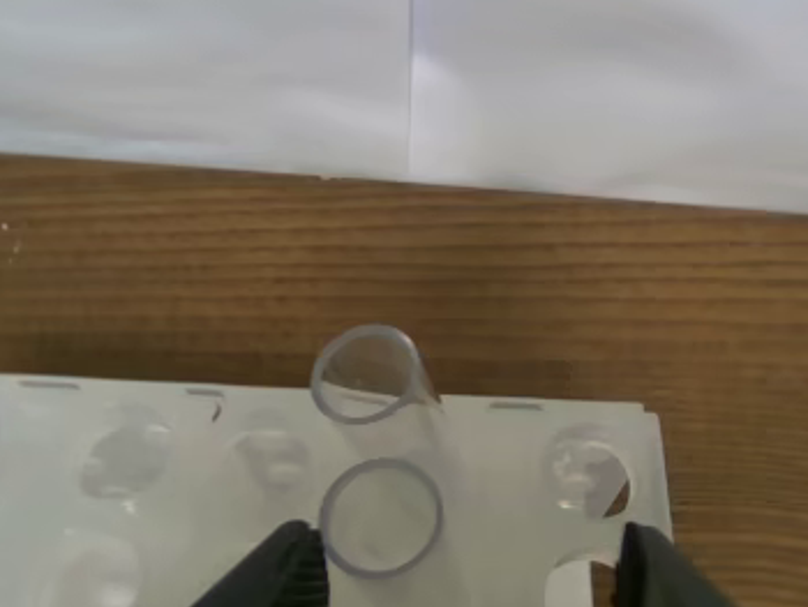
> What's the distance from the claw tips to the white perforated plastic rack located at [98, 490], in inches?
3.0
